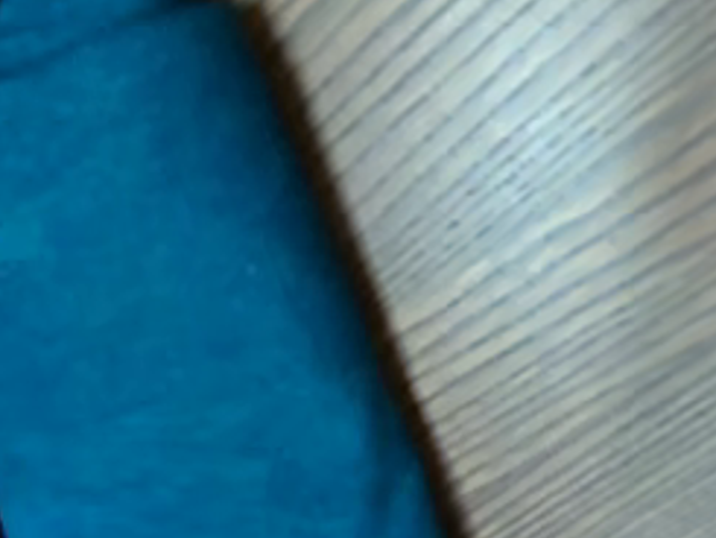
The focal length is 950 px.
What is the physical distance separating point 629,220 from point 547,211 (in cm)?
2.9

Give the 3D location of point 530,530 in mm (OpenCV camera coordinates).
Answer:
(67, 99, 369)

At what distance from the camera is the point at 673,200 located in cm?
32.0

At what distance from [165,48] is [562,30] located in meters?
0.134

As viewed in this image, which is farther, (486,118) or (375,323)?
(375,323)

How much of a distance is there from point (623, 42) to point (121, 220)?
0.595 feet

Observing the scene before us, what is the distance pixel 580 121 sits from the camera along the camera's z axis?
0.324 metres

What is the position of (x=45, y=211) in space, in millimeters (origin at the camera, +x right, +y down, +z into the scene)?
(-106, -20, 332)

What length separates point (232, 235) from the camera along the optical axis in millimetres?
326

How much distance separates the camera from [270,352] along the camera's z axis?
0.337m

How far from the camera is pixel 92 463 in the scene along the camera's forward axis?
362mm

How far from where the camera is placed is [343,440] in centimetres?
34.3

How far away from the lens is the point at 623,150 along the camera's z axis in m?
0.322

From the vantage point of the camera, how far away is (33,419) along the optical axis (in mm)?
363

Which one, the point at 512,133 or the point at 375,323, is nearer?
the point at 512,133

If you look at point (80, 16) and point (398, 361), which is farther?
point (398, 361)

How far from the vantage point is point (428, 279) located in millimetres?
358

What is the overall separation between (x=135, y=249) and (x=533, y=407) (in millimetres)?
155

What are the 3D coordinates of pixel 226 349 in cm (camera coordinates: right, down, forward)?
(-4.5, 2.7, 33.9)

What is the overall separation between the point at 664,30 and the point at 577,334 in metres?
0.113

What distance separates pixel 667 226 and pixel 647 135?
33mm
